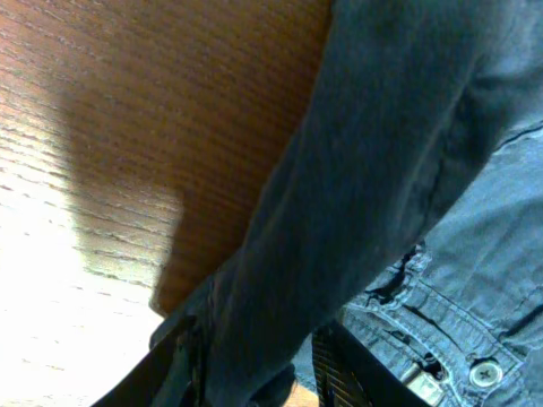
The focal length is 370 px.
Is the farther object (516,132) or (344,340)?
(516,132)

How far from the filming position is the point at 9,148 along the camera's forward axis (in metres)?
0.11

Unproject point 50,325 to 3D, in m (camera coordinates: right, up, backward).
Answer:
(-0.076, -0.042, -0.123)

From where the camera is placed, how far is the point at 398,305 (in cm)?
15.1

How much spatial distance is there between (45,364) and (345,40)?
150 millimetres

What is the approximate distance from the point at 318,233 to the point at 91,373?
100 mm

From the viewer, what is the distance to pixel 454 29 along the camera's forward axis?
0.412 ft

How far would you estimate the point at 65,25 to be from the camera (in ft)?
0.34

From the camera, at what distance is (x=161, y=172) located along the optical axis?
125 millimetres

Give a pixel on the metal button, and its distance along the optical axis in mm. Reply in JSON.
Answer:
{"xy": [481, 373], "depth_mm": 169}

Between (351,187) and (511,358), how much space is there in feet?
0.44

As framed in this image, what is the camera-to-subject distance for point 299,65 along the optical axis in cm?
13.3

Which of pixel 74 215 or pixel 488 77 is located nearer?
pixel 74 215

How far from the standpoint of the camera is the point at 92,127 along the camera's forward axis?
0.11 metres

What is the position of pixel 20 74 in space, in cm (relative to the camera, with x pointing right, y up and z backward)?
(-7.3, 3.8, -10.3)

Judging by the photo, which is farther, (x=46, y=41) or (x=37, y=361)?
(x=37, y=361)

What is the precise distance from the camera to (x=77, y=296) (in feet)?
0.41
